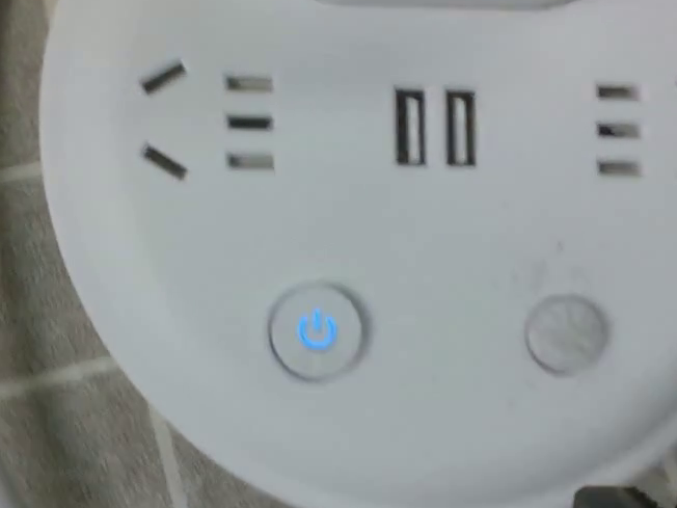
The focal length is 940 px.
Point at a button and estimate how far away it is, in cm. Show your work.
Pixel: (315, 315)
Opposite edges: (313, 284), (319, 379)
Apparent span = √((319 - 313)² + (379 - 284)²) = 95 px
Actual span ≈ 1.6 cm
Depth = focal length · actual span / apparent span = 940 · 1.6 / 95 = 15.8 cm
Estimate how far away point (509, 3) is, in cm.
15.6
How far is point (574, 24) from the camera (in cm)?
16.0
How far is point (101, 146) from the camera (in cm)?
15.4
